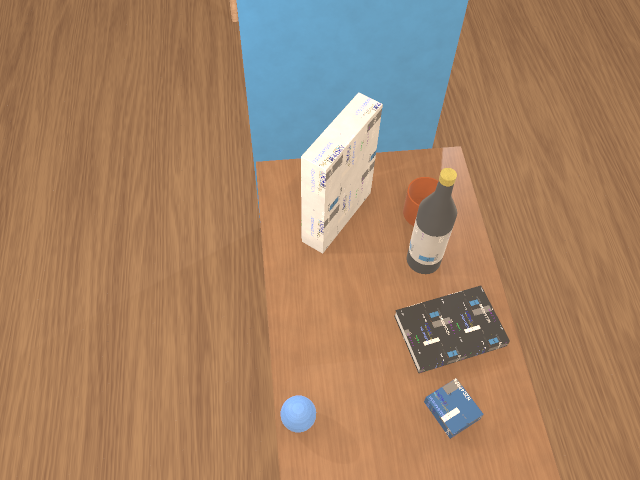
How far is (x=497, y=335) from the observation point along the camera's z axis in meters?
1.312

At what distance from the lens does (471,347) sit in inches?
51.08

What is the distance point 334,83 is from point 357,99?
0.406 m

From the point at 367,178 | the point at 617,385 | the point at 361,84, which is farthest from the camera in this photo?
the point at 617,385

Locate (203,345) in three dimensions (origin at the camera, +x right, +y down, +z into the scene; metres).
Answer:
(-0.356, 0.323, 1.987)

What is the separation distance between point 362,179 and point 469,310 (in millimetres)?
361

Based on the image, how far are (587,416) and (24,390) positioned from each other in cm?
164.3

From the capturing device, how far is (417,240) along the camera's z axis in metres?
1.332

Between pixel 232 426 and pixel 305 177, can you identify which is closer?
pixel 305 177

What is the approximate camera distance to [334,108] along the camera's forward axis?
1752 mm

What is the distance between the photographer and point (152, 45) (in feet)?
8.887

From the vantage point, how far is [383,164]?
1581mm

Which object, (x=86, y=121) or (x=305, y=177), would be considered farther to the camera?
(x=86, y=121)

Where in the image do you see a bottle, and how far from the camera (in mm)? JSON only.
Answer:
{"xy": [433, 226], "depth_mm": 1263}

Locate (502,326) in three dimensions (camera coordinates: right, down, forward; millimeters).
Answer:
(372, 176, 1323)

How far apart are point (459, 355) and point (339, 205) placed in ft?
1.285

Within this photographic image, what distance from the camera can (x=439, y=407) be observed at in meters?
1.225

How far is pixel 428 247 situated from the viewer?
1326 mm
